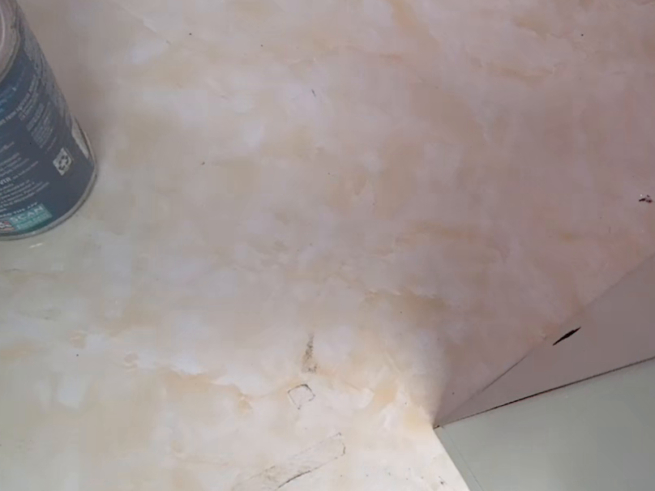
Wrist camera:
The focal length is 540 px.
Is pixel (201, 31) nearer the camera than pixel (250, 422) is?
No.

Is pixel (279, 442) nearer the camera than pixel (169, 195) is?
Yes.

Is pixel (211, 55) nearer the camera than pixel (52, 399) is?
No.

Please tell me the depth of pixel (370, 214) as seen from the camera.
Estimated at 37.1 cm.

